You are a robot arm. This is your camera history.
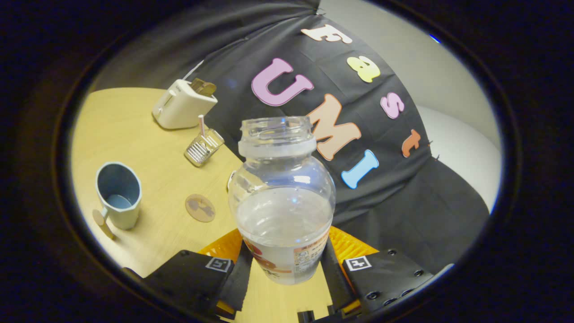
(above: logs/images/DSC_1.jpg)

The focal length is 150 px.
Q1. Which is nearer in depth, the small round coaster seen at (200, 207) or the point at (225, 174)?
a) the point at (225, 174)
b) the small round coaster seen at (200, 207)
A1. b

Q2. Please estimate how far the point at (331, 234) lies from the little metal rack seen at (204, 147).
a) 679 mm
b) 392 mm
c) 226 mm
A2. b

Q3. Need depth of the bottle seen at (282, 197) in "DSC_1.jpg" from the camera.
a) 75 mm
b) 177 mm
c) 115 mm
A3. a

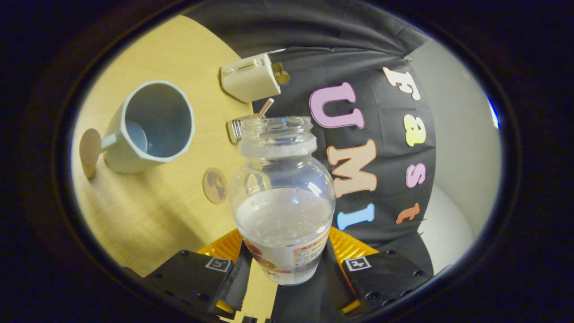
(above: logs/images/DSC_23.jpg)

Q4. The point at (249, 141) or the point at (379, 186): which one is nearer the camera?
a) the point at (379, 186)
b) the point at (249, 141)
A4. b

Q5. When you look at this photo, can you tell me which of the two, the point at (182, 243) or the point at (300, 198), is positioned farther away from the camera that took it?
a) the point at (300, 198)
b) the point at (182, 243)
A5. b

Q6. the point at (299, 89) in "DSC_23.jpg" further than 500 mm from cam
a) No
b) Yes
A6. b

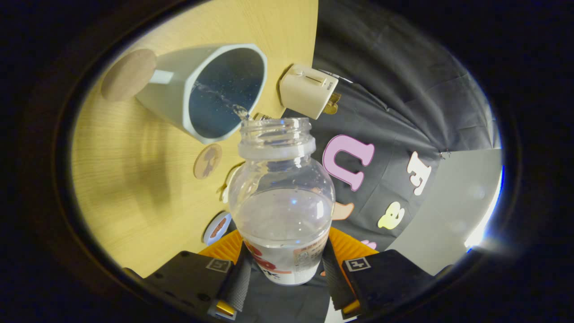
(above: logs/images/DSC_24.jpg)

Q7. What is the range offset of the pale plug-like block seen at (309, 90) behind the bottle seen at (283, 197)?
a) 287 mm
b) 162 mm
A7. a

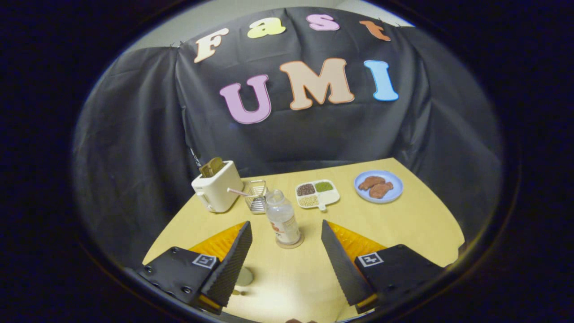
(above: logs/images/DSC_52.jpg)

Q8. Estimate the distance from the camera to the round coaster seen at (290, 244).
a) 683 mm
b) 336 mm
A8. b

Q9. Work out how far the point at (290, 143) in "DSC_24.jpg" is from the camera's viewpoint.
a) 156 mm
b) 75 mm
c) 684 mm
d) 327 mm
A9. b

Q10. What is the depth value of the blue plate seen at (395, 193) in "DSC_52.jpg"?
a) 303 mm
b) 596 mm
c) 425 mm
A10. c

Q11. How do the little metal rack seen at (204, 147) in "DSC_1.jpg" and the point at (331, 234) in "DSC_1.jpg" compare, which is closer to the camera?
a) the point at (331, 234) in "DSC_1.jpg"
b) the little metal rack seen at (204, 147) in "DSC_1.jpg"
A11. a

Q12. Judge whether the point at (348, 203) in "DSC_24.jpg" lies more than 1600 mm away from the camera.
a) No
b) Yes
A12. a

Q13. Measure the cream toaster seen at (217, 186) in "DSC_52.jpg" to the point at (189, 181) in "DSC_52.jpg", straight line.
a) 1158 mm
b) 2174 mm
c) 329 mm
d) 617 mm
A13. d

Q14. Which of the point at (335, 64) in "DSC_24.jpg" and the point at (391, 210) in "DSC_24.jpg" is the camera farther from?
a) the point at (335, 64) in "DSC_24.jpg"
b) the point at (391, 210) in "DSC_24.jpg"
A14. b

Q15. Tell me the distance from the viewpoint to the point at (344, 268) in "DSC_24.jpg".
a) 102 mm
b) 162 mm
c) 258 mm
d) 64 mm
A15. d

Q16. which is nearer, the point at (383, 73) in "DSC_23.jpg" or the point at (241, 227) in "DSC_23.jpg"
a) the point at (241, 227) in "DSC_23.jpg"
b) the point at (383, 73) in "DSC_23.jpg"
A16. a

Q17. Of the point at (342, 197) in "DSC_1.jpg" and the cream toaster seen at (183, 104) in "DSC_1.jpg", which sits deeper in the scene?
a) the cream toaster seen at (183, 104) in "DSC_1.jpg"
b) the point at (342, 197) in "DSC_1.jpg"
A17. b

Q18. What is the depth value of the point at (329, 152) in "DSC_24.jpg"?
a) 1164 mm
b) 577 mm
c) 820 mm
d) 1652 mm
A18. c

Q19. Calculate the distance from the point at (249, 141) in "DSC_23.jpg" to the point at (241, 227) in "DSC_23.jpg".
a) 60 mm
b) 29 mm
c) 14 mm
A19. a

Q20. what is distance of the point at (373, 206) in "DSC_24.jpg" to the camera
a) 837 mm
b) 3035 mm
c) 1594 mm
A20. a

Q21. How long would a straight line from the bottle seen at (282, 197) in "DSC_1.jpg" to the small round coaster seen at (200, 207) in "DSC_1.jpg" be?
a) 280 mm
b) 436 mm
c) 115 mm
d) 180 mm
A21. a

